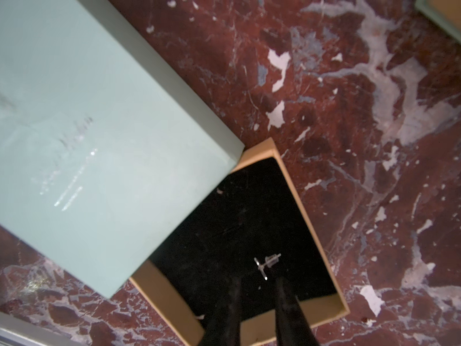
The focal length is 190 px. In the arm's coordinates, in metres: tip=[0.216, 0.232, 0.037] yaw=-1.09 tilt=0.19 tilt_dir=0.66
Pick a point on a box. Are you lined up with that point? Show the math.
Box: pixel (325, 309)
Going straight down, the gripper lands at: (258, 268)
Error right in the picture ≈ 0.036 m
Error up in the picture ≈ -0.019 m
Picture right, in the arm's axes = (cos(yaw), sin(yaw)) = (cos(-1.09), sin(-1.09)) = (0.462, -0.887)
Picture up, in the arm's axes = (-sin(yaw), cos(yaw)) = (0.887, 0.462)
Move = error right * picture right + error up * picture up = 0.036 * (0.462, -0.887) + (-0.019) * (0.887, 0.462) = (0.000, -0.041) m
Goal = tip + move = (0.216, 0.232) + (0.000, -0.041) = (0.216, 0.191) m
Distance to move = sqrt(0.000^2 + (-0.041)^2) = 0.041 m
Lined up (within 0.02 m)? 0.041 >= 0.02, so no
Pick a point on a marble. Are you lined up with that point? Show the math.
Marble: pixel (404, 132)
Going straight down, the gripper lands at: (258, 268)
Error right in the picture ≈ 0.075 m
Error up in the picture ≈ 0.067 m
Picture right, in the arm's axes = (cos(yaw), sin(yaw)) = (cos(-1.09), sin(-1.09)) = (0.462, -0.887)
Picture up, in the arm's axes = (-sin(yaw), cos(yaw)) = (0.887, 0.462)
Move = error right * picture right + error up * picture up = 0.075 * (0.462, -0.887) + 0.067 * (0.887, 0.462) = (0.094, -0.036) m
Goal = tip + move = (0.216, 0.232) + (0.094, -0.036) = (0.310, 0.196) m
Distance to move = sqrt(0.094^2 + (-0.036)^2) = 0.101 m
Lined up (within 0.02 m)? 0.101 >= 0.02, so no
